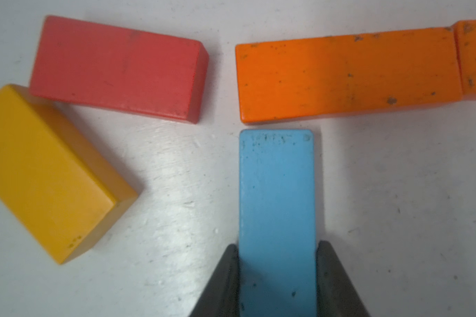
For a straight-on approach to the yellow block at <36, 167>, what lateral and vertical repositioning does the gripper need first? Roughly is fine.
Approximately 87 mm left and 37 mm up.
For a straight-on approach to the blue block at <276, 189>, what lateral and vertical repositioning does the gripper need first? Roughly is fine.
Approximately 1 mm right and 30 mm up.
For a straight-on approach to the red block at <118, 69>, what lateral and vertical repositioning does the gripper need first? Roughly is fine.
Approximately 61 mm left and 65 mm up.
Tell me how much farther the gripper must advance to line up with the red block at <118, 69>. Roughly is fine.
28 mm from the fingertips.
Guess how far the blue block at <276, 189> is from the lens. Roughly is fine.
85 mm, roughly.
